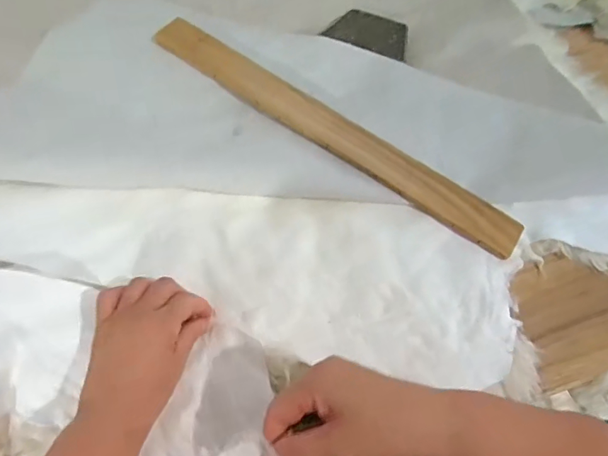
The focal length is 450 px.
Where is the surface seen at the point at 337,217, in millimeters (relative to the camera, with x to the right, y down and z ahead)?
(36, -11, 488)

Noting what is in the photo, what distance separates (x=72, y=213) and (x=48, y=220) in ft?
0.076

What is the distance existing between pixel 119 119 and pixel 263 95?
6.67 inches

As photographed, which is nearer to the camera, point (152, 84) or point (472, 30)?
point (152, 84)

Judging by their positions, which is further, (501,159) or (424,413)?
(501,159)

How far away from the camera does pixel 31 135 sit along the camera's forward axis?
49.7cm

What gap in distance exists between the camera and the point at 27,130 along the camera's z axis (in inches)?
19.56

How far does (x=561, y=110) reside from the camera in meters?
0.543

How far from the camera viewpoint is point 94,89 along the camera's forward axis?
20.84 inches

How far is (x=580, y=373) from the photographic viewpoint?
447 mm

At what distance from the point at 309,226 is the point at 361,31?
297 millimetres

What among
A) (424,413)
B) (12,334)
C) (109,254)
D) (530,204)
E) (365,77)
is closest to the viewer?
(424,413)

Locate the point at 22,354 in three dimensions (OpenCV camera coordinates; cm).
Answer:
(-25.7, 11.5, 40.8)

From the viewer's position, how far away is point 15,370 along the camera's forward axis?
0.403 metres

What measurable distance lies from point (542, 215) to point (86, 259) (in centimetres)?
49.7

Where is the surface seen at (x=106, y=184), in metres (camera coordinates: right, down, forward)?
(-0.219, -0.048, 0.496)

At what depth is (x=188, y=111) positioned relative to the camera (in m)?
0.527

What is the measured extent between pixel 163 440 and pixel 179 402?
3.4 centimetres

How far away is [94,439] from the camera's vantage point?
316mm

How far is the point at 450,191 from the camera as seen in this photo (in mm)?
490

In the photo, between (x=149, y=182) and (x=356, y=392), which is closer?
(x=356, y=392)

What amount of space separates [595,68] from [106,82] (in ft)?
2.180

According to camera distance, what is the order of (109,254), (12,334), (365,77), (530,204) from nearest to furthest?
(12,334)
(109,254)
(530,204)
(365,77)
